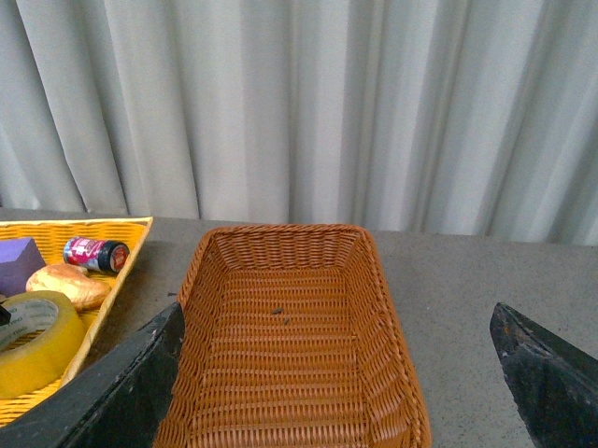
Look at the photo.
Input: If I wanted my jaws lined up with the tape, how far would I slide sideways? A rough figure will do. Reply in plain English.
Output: 28 centimetres left to line up with the tape.
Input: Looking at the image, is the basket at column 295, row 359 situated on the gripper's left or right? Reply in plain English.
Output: Going by the photo, left.
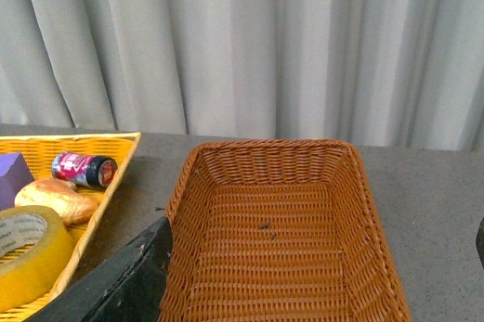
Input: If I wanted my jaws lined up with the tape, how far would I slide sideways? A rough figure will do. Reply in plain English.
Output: 28 centimetres left to line up with the tape.
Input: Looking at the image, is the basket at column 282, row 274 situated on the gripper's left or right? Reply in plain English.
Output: Going by the photo, left.
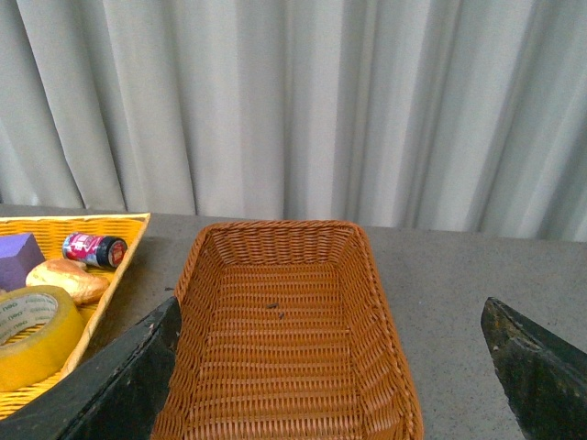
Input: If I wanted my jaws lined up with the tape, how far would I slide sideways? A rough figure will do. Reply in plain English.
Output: 28 centimetres left to line up with the tape.
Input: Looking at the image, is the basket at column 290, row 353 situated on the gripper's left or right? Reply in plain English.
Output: Going by the photo, left.
